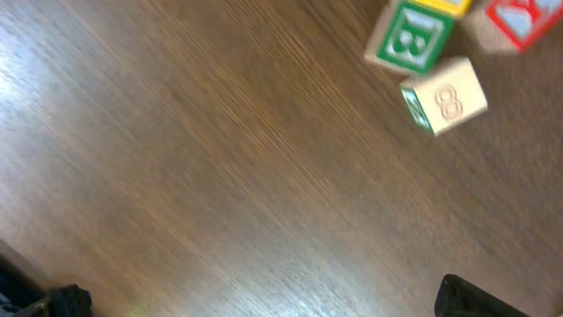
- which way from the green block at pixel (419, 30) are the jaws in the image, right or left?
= left
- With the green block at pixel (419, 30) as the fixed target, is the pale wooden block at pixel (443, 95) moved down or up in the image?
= up
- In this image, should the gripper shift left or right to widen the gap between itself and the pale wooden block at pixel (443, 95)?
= left
